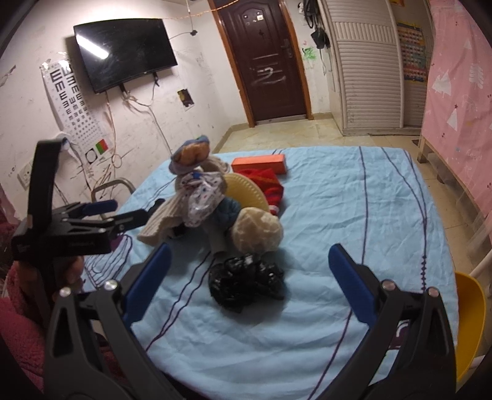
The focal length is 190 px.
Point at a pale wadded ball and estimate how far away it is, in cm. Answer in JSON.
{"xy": [258, 229], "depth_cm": 17.5}
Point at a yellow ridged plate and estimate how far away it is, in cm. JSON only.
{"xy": [246, 192], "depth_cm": 20.3}
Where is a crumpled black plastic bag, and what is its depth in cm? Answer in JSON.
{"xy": [246, 285], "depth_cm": 14.6}
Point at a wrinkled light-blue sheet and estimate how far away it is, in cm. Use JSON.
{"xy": [354, 200], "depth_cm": 22.0}
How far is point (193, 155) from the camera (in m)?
0.206
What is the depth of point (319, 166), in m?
0.289
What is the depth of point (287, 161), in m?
0.324
